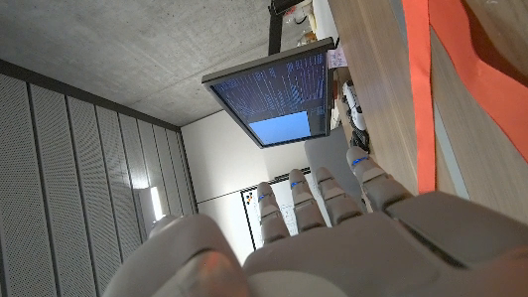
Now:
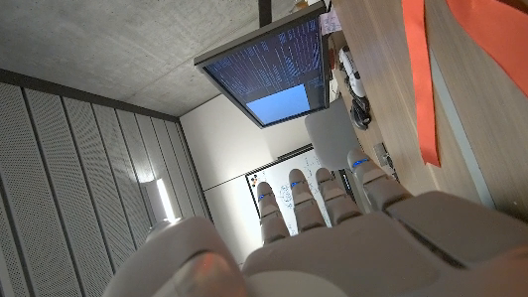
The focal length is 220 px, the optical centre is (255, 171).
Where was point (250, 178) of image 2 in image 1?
[245, 195]
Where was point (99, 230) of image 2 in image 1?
[86, 234]
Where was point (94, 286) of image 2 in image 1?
[72, 293]
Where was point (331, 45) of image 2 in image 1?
[336, 77]
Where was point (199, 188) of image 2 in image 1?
[193, 200]
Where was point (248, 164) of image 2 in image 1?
[245, 181]
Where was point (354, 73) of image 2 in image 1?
[357, 107]
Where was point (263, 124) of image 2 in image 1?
[263, 144]
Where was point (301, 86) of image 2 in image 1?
[303, 113]
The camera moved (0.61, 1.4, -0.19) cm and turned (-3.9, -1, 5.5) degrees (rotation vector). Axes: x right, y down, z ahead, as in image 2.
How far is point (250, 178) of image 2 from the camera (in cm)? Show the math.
Match in image 1: (245, 195)
Lens distortion: small
With the camera's turn undone = (245, 195) rotated by (3.9, 1, -5.5) degrees = (250, 181)
Shift in y = 181 - 178 = 3 px, too small to triangulate
Depth ≈ 238.9 cm
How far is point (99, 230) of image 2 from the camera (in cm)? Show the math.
Match in image 1: (86, 234)
Lens distortion: small, but non-square pixels can throw off triangulation
Depth ≈ 136.2 cm
